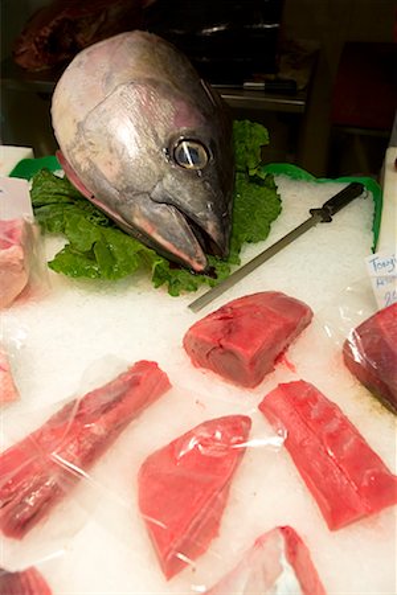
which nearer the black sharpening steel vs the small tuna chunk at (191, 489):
the small tuna chunk
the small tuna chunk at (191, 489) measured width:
0.11 metres
